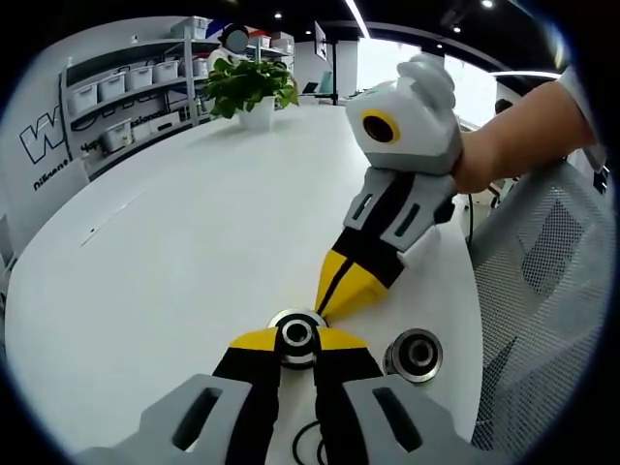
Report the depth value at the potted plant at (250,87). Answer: ~21.1 in
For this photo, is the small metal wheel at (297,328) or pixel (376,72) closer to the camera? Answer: the small metal wheel at (297,328)
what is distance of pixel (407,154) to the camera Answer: ~4.6 in
